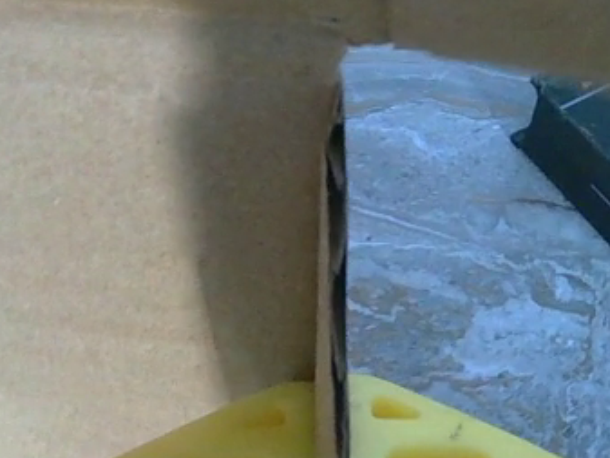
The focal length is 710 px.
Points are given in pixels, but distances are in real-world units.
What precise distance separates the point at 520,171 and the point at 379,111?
0.07 metres

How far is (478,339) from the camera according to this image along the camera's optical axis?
10.98 inches

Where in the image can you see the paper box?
(9, 167)

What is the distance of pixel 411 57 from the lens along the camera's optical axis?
0.36 meters

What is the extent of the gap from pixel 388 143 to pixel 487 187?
0.05m

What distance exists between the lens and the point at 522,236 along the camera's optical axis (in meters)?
0.30

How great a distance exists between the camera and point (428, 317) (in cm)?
28.4

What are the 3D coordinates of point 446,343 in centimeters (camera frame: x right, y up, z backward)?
(5.5, -4.3, -27.8)

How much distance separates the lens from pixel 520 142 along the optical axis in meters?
0.33

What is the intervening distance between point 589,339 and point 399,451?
228 millimetres

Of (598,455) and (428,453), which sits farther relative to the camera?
(598,455)

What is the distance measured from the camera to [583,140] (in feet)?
0.93

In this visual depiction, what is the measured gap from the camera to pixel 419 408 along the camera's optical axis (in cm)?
8.4

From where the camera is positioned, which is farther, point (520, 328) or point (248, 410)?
point (520, 328)

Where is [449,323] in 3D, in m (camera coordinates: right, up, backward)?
(0.057, -0.036, -0.283)

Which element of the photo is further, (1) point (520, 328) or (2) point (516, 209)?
(2) point (516, 209)

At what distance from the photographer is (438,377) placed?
27.1 cm

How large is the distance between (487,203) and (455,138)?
0.126 feet
